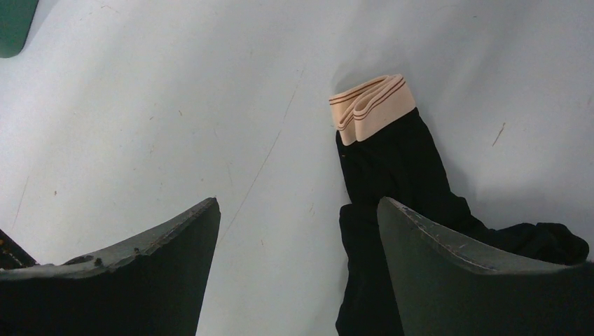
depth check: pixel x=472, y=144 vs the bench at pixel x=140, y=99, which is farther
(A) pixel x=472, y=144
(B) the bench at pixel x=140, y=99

(B)

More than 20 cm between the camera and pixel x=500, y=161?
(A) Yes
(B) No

(A)

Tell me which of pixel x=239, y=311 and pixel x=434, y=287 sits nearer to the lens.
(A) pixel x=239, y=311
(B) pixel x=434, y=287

(B)

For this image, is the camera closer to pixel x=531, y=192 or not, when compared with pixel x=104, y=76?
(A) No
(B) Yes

(B)

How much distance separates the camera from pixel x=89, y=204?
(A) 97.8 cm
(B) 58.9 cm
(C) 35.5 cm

(C)

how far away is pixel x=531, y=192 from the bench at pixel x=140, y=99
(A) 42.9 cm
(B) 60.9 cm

(A)

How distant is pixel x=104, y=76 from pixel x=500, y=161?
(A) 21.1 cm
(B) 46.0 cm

(B)

